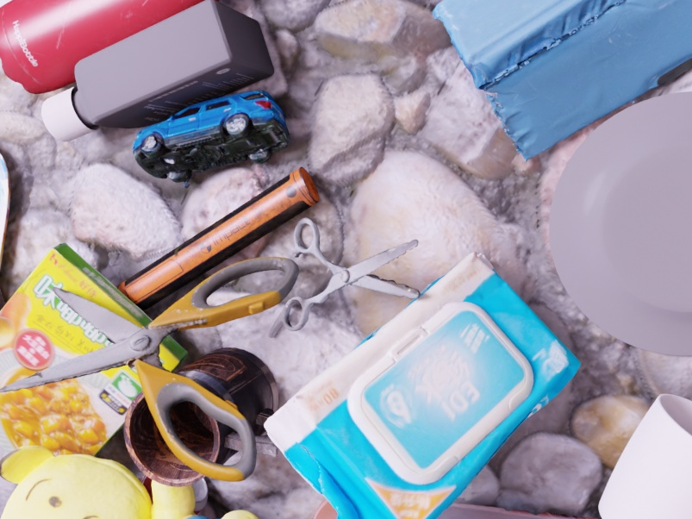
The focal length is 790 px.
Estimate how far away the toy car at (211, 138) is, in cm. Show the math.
Edge pixels: (135, 159), (284, 115)
Real size ≈ 11.9 cm
Size in pixels = sqrt((284 - 135)^2 + (159 - 115)^2) = 155 px
Depth = focal length * real size / size in pixels = 790 * 11.9 / 155 = 60.7 cm
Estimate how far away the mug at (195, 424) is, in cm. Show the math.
Edge pixels: (125, 445), (279, 390)
Real size ≈ 12.3 cm
Size in pixels = sqrt((279 - 125)^2 + (445 - 390)^2) = 164 px
Depth = focal length * real size / size in pixels = 790 * 12.3 / 164 = 59.2 cm
